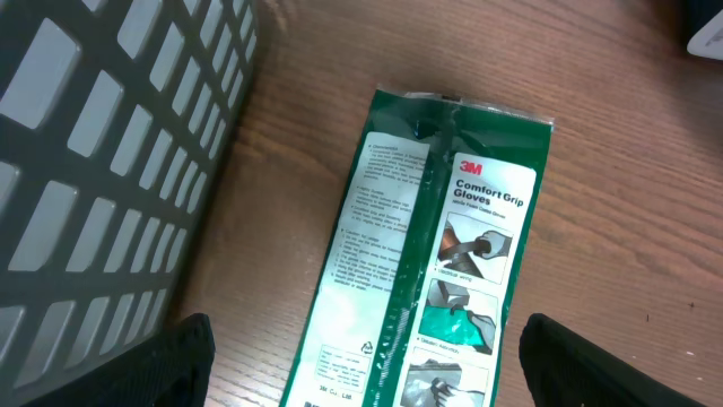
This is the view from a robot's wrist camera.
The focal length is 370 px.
The off-center distance of the packet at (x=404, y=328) from the gripper centerline is 0.028 m right.
The packet sits 0.247 m from the camera.
